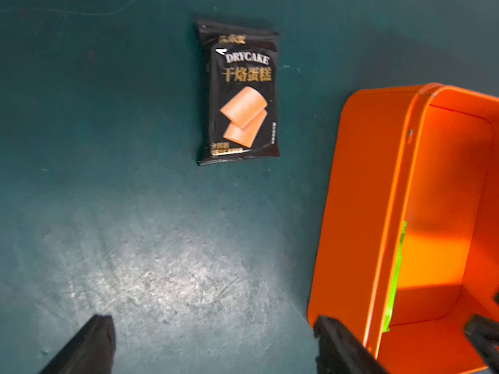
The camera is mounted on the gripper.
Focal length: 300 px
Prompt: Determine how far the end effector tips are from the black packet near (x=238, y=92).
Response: 117 mm.

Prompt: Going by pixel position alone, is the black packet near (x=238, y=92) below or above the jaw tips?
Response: Above.

